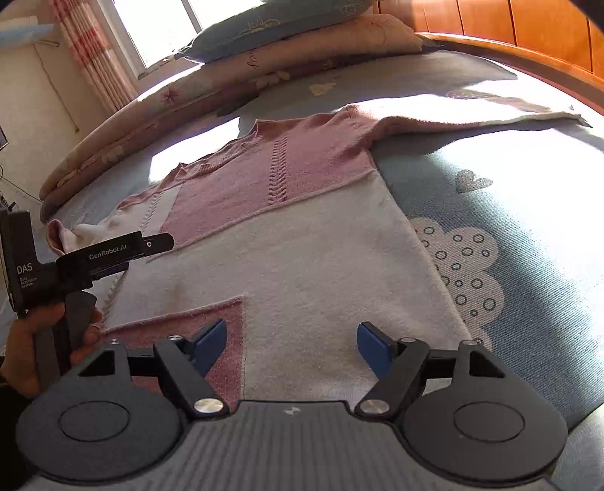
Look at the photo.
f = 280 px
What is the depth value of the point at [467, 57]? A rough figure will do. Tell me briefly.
About 55 centimeters from the camera.

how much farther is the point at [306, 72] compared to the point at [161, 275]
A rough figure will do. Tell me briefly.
Depth difference is 55 centimeters.

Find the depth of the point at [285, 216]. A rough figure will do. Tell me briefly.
27 centimeters, roughly.

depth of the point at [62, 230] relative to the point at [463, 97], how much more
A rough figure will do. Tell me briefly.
My estimate is 6 centimeters.

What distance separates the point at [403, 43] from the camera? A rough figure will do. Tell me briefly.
The camera is 68 centimeters from the point at [403, 43].

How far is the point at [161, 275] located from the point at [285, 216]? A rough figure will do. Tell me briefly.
About 15 centimeters apart.

